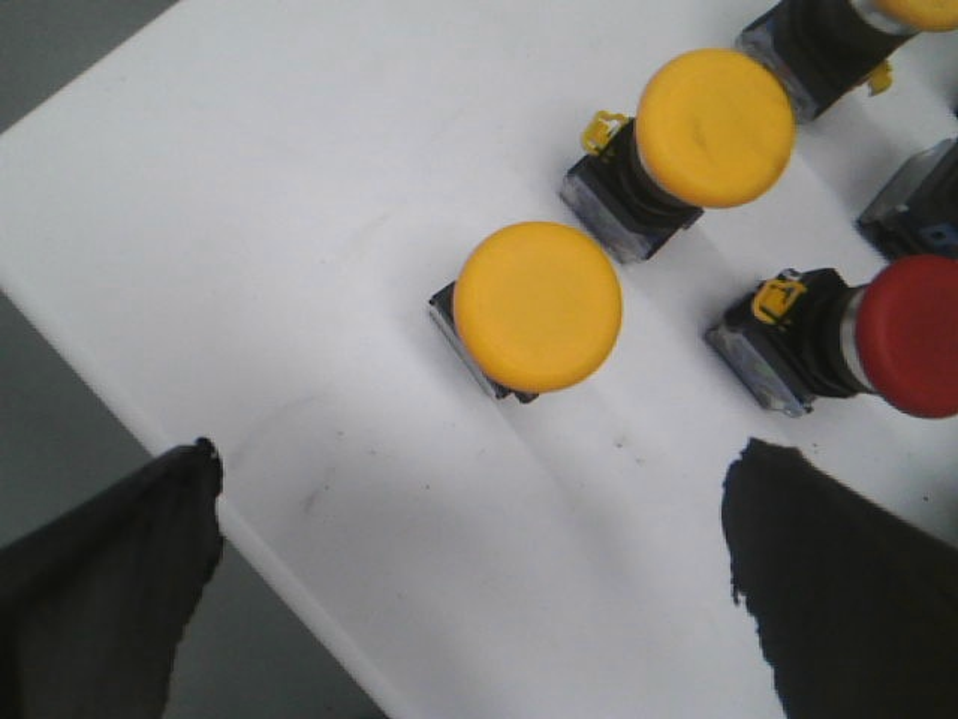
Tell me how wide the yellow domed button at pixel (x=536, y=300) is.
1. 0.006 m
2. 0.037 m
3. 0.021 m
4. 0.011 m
2.
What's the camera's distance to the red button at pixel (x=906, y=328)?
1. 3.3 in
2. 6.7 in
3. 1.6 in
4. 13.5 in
2.
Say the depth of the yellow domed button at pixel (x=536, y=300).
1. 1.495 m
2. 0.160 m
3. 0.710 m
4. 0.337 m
2.
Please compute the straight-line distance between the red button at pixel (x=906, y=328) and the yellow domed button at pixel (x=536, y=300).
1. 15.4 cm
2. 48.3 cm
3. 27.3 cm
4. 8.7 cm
4.
